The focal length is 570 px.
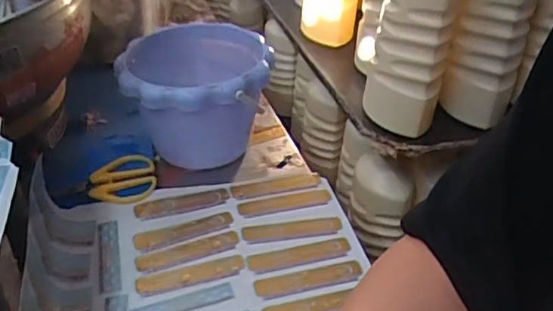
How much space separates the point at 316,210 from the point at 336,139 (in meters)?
0.369

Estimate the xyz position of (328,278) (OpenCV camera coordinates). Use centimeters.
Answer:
(4.4, 10.5, 48.9)

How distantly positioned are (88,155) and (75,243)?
13.4 centimetres

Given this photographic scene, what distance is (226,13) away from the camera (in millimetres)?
1370

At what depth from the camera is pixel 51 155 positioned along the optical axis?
23.52 inches

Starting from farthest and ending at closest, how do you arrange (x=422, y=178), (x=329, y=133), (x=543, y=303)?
(x=329, y=133)
(x=422, y=178)
(x=543, y=303)

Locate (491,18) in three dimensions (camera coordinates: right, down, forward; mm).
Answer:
(211, -135, 562)

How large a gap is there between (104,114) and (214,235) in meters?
0.240

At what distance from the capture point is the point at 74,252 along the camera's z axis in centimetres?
50.8

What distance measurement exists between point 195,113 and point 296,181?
0.441 feet

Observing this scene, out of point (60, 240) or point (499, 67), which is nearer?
point (60, 240)

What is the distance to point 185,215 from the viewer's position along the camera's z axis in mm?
548

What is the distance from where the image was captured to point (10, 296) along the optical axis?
363 millimetres

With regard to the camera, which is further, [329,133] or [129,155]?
[329,133]

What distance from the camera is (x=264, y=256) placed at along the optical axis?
508mm

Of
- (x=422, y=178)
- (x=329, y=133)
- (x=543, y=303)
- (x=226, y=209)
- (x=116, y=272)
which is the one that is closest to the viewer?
(x=543, y=303)

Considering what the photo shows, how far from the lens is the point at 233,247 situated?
20.27 inches

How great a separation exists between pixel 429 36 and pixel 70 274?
39.3 cm

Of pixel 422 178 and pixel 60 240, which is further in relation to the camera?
pixel 422 178

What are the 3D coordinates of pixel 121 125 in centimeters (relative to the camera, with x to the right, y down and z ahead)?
(-18.0, -3.5, 66.5)

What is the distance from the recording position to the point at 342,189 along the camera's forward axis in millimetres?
858

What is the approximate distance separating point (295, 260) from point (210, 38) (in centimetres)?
27.0

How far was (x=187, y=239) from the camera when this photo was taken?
0.526 m
